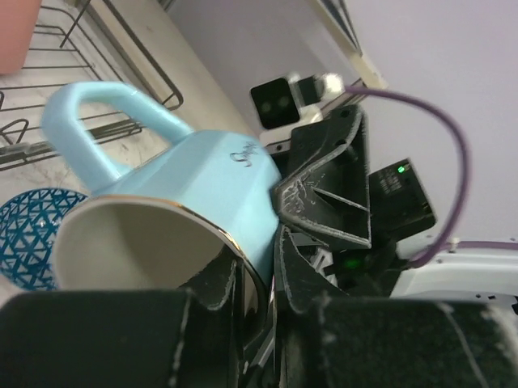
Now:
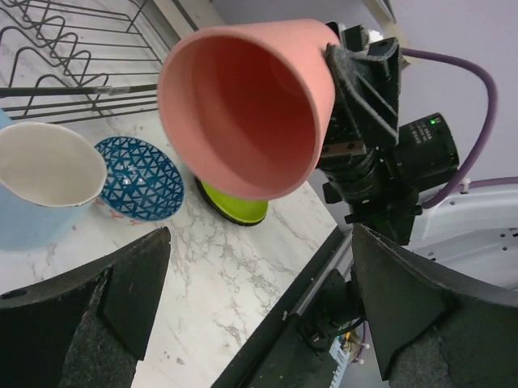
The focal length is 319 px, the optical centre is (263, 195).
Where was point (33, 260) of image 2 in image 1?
out of view
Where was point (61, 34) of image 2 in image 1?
out of view
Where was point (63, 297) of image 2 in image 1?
on the gripper
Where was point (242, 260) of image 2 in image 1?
hidden
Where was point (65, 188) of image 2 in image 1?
out of view
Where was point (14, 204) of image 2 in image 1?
out of view
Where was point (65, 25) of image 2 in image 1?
out of view
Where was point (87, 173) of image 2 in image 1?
out of view
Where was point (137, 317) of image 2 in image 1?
on the gripper
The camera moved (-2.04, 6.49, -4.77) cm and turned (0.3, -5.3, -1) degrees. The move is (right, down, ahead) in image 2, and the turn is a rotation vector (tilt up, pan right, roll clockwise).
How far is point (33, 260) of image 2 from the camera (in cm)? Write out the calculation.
In image 1: out of view, so can't triangulate
Estimated depth ≈ 30.7 cm
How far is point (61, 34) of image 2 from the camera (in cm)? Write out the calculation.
In image 1: out of view, so can't triangulate
Estimated depth ≈ 47.8 cm
